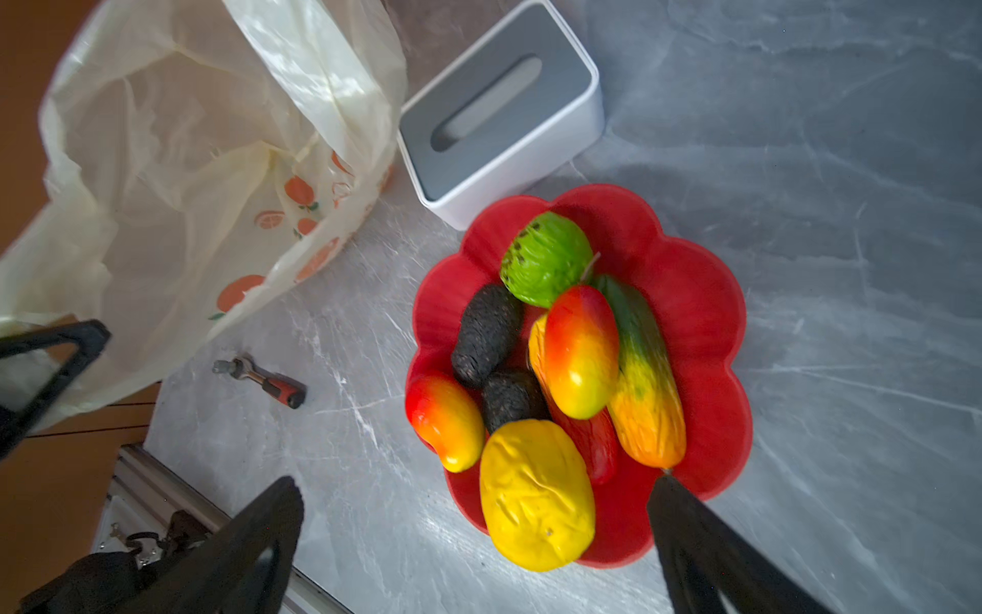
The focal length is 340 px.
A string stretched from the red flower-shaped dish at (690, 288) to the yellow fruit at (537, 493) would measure 164 mm.
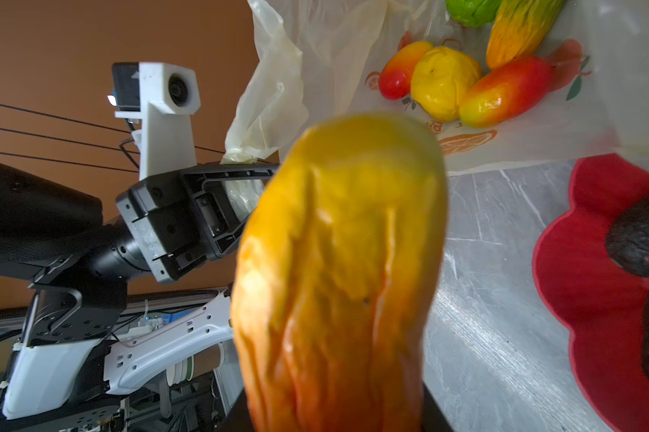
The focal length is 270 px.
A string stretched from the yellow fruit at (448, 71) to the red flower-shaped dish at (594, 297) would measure 228 mm.
